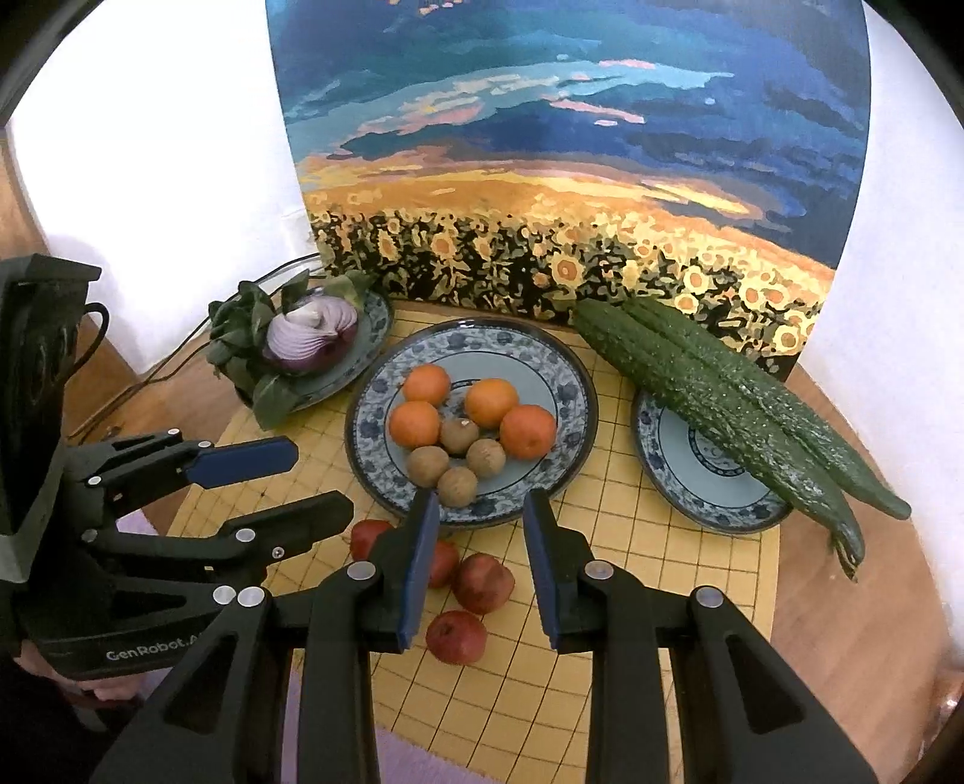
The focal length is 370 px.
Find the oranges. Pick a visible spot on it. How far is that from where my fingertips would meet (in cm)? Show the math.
Where the fingertips would meet: at (486, 506), depth ≈ 12.9 cm
Oranges: at (528, 432), depth ≈ 21.7 cm
Ahead = object depth − fingertip depth = 21.7 − 12.9 = 8.8 cm
Right of the fingertips ≈ 2.5 cm
Down from the fingertips ≈ -2.0 cm
Straight-line distance = √(ahead² + right² + down²) = √(8.8² + 2.5² + (-2.0)²) = 9.4 cm
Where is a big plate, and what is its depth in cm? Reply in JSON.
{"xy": [561, 368], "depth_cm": 27.0}
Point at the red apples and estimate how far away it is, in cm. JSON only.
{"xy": [482, 582], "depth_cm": 17.2}
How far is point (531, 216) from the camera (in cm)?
25.7
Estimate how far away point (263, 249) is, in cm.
38.5
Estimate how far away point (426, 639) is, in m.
0.162
